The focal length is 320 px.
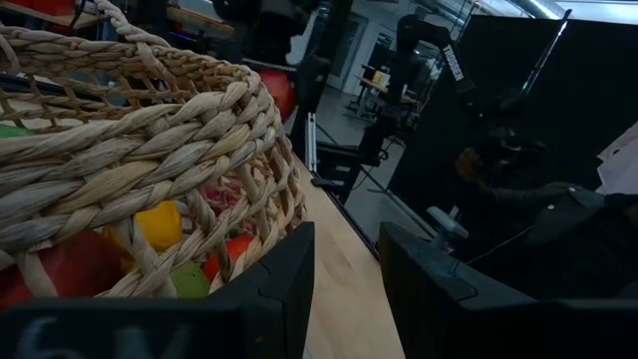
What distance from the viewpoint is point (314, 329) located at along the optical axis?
34.1 centimetres

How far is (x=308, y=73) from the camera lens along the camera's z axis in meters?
0.48

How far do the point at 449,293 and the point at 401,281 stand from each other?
0.02 m

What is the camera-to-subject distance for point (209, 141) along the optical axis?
0.11 meters

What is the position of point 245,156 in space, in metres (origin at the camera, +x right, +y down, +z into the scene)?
(-0.029, -0.010, 0.123)

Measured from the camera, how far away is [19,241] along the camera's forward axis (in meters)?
0.08

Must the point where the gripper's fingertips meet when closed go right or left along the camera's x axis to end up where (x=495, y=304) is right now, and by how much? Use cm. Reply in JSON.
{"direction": "right", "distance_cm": 2.1}

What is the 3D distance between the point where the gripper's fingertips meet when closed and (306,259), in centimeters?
3.3

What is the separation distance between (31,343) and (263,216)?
9.9 cm

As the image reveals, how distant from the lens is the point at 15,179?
0.07m

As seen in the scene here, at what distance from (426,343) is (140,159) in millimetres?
89

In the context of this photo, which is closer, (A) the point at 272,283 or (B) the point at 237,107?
(A) the point at 272,283

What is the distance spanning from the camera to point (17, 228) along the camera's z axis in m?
0.08

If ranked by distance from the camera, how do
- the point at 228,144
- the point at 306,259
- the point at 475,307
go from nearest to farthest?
the point at 475,307 → the point at 306,259 → the point at 228,144

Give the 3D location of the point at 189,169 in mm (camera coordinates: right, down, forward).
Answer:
(-42, -4, 102)

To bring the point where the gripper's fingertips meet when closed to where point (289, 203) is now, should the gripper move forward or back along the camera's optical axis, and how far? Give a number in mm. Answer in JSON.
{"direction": "forward", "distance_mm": 48}

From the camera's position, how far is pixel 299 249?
0.08 m

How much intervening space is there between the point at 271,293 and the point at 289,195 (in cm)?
9.8

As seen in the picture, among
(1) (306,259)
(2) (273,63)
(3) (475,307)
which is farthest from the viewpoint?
(2) (273,63)

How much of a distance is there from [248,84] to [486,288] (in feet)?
0.36

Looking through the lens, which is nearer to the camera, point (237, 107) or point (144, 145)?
point (144, 145)

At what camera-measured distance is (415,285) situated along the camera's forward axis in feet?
0.25

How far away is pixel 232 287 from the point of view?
0.06 metres

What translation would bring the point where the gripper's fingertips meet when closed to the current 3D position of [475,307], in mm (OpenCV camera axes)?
(17, 3, -54)

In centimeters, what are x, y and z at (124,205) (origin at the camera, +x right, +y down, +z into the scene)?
(-5.4, 0.6, 8.7)

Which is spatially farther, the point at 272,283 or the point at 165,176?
the point at 165,176
